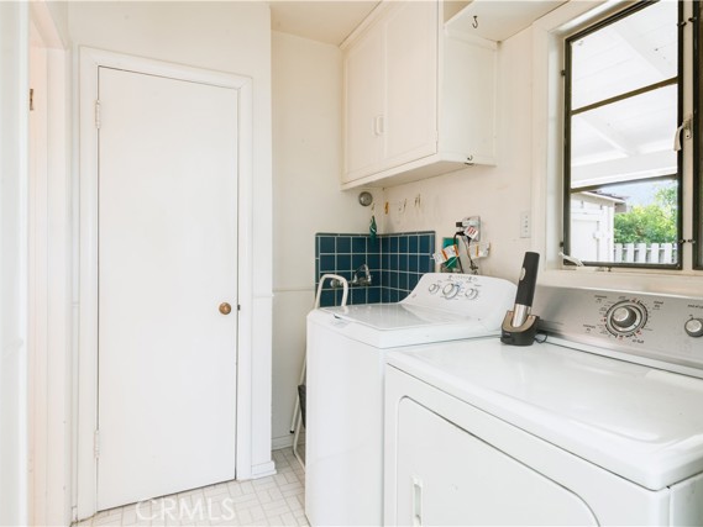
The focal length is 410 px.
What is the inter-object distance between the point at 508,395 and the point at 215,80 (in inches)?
82.4

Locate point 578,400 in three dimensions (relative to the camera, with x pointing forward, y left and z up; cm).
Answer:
(84, -47, -28)

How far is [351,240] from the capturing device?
2835 millimetres

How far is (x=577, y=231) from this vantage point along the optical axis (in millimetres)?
1689

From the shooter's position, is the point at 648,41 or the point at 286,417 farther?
the point at 286,417

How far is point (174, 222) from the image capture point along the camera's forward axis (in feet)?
7.02

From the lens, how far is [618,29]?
5.01 feet

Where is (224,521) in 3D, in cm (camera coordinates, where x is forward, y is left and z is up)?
(193, 58, -118)

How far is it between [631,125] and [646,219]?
1.18 feet

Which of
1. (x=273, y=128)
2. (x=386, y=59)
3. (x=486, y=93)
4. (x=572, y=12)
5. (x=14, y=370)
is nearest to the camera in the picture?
(x=14, y=370)

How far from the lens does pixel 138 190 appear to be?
81.6 inches

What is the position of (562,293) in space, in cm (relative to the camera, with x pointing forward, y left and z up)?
(141, -73, -10)

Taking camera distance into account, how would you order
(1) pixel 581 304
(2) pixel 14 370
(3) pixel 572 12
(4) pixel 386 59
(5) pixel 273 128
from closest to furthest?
(2) pixel 14 370
(1) pixel 581 304
(3) pixel 572 12
(4) pixel 386 59
(5) pixel 273 128

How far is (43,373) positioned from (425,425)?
1.69 metres

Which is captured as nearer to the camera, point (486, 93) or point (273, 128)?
point (486, 93)

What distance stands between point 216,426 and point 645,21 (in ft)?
8.52

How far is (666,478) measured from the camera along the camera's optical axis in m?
0.58

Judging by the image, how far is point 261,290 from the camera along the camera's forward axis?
7.58 feet

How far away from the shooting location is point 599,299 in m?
1.29

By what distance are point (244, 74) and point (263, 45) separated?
0.70ft

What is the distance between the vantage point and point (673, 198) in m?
1.35

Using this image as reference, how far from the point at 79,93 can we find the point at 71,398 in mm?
1389

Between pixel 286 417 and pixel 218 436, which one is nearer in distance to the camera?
pixel 218 436
